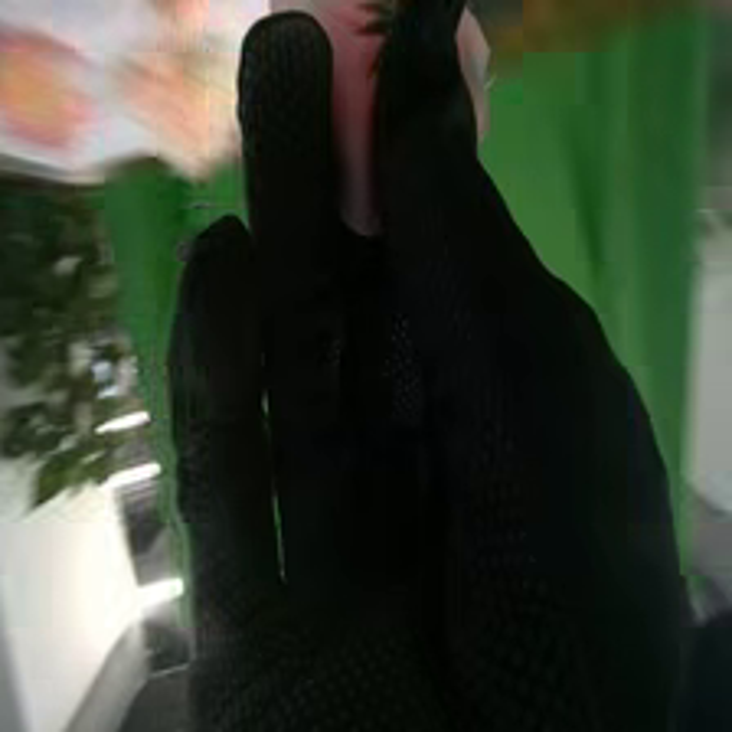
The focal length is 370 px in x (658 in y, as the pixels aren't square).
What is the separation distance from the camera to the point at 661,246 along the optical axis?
122.5cm

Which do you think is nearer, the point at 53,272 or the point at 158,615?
the point at 53,272

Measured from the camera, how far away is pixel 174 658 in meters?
3.360

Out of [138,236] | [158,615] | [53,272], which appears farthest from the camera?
[158,615]

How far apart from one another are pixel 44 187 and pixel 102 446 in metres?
0.977

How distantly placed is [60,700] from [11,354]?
1361 millimetres

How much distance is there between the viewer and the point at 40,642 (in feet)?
7.808

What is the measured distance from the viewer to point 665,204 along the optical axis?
1.202 metres

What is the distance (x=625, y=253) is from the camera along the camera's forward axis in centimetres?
123.7

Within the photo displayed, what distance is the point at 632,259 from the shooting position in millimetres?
1239

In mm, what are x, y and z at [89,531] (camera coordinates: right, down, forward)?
(-2131, 719, 2786)

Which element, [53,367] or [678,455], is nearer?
[678,455]

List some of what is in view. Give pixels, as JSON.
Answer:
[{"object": "pink flower", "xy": [354, 122]}]

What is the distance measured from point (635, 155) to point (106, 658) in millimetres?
3834

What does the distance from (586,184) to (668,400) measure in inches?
21.77

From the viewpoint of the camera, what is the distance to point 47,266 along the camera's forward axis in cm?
223.3

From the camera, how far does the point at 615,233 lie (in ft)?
4.035

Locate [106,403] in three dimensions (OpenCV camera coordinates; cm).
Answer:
(-183.0, 15.7, 254.4)
